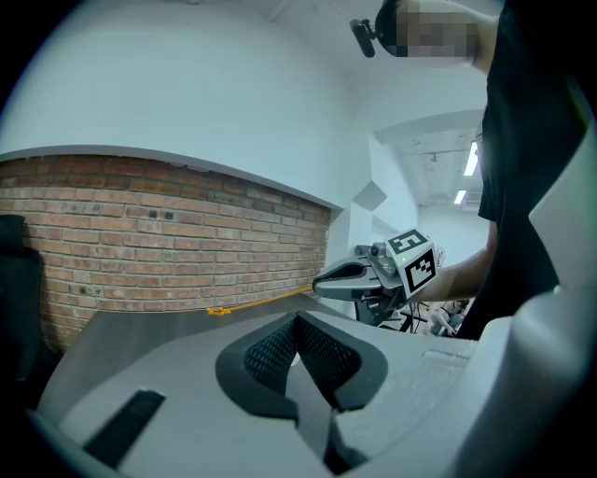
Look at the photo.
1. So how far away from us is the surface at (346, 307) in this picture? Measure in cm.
Its depth is about 103.1 cm.
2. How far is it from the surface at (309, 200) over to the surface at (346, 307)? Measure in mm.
885 mm
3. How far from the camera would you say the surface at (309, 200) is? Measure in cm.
I'd say 99.5 cm.
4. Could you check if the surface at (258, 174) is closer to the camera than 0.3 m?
No
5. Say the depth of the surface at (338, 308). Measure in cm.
103.9 cm.
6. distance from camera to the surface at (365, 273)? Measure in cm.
Depth: 21.4 cm.
